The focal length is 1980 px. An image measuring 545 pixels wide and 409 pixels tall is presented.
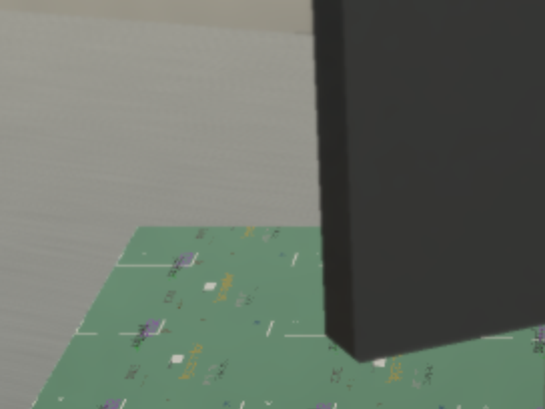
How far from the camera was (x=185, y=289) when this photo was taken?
1.782 ft

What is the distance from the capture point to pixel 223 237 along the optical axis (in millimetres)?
582

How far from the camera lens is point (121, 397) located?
477 mm

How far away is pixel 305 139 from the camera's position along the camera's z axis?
80.8cm
